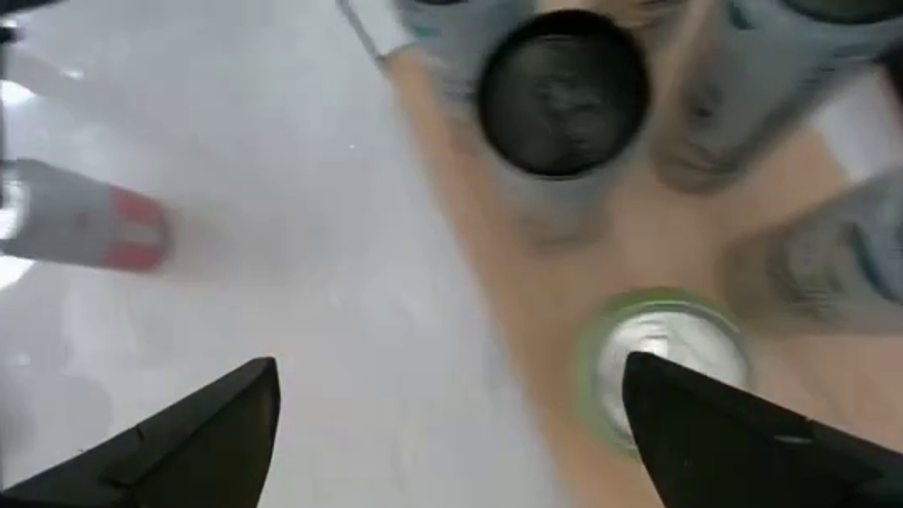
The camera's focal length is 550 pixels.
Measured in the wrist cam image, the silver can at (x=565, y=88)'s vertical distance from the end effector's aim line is 5.8 cm up.
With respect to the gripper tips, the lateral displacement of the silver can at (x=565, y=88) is 4.0 cm right.
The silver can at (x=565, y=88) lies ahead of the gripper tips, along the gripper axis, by 8.5 cm.
